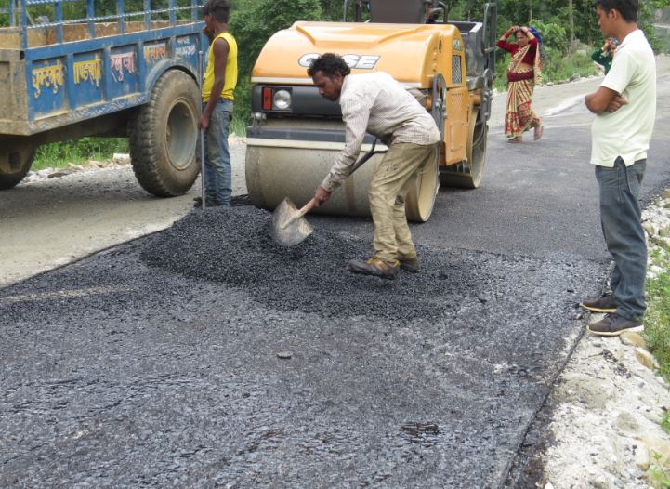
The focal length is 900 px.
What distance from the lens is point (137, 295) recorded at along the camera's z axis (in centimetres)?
548

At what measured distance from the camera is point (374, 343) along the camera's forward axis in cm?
479

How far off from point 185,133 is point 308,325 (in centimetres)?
437

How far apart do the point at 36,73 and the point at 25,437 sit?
3.69 m

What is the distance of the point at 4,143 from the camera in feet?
23.7

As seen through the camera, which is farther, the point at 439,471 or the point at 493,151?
the point at 493,151

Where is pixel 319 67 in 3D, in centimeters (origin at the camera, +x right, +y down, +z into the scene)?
(-10, -109, 552)

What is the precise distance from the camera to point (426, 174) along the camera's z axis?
7598 mm

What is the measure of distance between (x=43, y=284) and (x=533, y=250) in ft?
11.8

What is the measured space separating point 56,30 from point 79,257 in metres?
1.91

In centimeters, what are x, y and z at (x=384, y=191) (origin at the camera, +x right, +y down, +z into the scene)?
(33, -35, 593)

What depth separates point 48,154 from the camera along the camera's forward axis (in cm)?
1318

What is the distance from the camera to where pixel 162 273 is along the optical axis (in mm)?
5957

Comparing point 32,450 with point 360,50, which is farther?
point 360,50

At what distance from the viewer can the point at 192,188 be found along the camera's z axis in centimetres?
931

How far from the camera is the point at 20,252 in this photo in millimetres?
6547

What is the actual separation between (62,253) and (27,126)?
3.10ft

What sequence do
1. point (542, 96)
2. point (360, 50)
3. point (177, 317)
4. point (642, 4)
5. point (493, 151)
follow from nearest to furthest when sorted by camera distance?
point (177, 317) < point (360, 50) < point (493, 151) < point (542, 96) < point (642, 4)

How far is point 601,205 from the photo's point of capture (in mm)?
5078

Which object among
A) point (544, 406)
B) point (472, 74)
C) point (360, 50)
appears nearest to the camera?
point (544, 406)

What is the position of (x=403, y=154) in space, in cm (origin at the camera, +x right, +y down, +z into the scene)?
(45, -59, 593)

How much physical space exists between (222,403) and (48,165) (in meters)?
8.29
